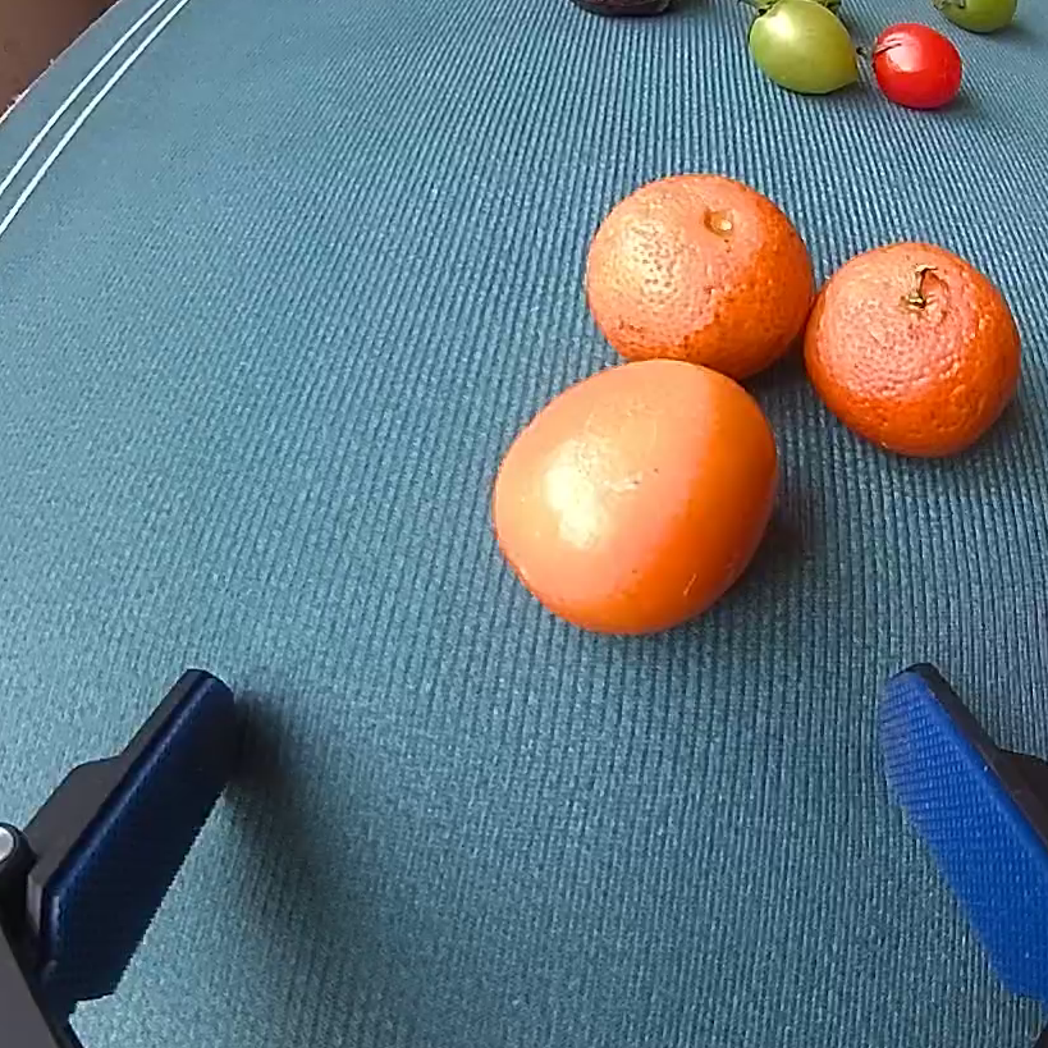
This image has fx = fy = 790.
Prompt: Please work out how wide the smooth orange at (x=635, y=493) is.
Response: 39 millimetres

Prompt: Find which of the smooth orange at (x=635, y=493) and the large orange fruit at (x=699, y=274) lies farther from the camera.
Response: the large orange fruit

